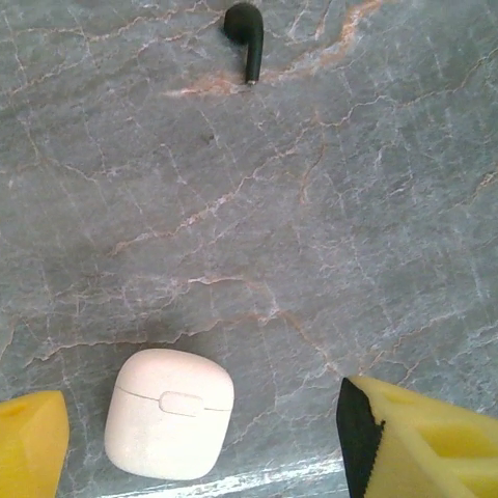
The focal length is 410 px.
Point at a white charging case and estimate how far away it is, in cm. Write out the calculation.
Location: (171, 404)
Edge pixels: (153, 476), (184, 352)
Size in the image = sqrt((184 - 153)^2 + (476 - 352)^2) = 128 px
Real size: about 4.5 cm
Depth = focal length * real size / size in the image = 410 * 4.5 / 128 = 14.4 cm
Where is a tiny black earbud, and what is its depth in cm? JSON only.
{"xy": [243, 23], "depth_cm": 17.1}
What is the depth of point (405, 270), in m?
0.197
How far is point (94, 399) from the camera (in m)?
0.158
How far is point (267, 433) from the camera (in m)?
0.175
